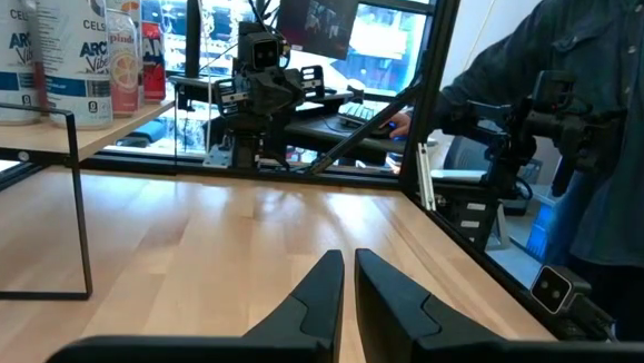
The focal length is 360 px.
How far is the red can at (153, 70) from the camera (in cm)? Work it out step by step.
Actual size ≈ 11.7 cm
Opposite edges: (152, 22), (155, 100)
Size in pixels = √((155 - 152)² + (100 - 22)²) = 78 px
Depth = focal length × actual size / size in pixels = 360 × 11.7 / 78 = 54.0 cm
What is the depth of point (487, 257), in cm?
53.6
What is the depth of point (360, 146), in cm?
93.3
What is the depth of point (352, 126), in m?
1.135
